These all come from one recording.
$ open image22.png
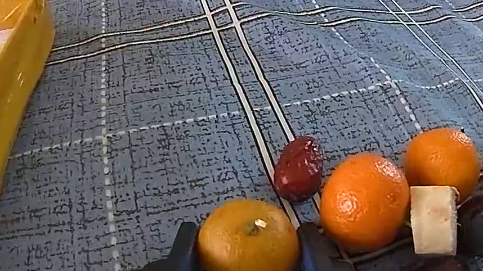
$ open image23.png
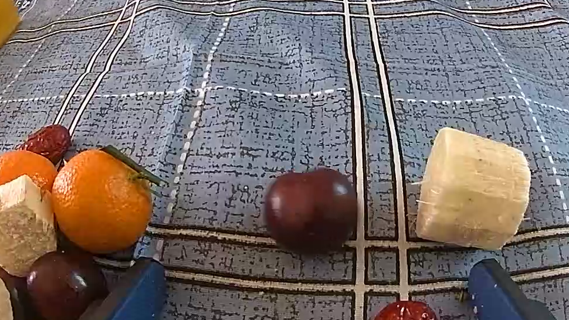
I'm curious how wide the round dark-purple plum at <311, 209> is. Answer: 29 millimetres
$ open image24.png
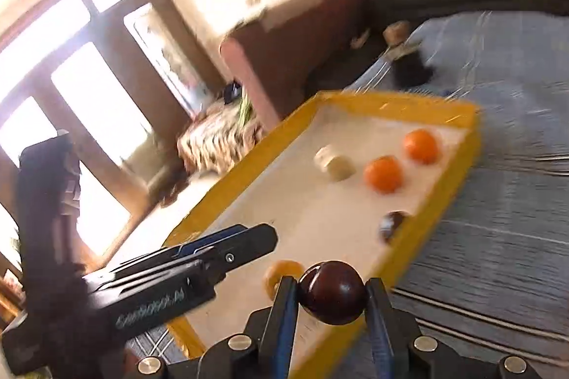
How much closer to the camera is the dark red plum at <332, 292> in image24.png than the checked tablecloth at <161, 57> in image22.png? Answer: 85 millimetres
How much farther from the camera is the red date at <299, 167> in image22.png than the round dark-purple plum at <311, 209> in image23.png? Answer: 32 millimetres
